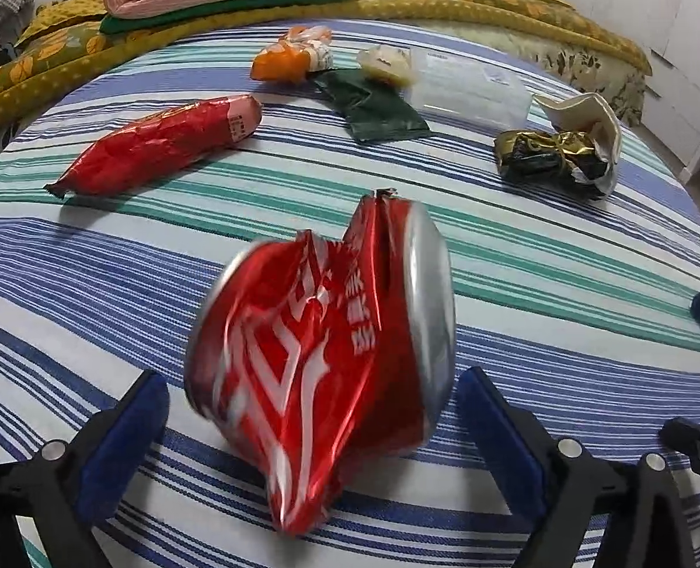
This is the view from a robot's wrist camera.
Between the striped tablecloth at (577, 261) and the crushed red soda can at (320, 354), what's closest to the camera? The crushed red soda can is closest.
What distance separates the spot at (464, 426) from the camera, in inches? About 4.3 in.
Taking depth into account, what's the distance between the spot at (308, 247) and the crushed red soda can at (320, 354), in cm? roughly 2.6 cm
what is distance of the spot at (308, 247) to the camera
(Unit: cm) The depth is 8.4 cm.
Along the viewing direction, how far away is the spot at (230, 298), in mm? Maybe 74 mm.
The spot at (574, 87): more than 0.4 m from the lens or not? yes
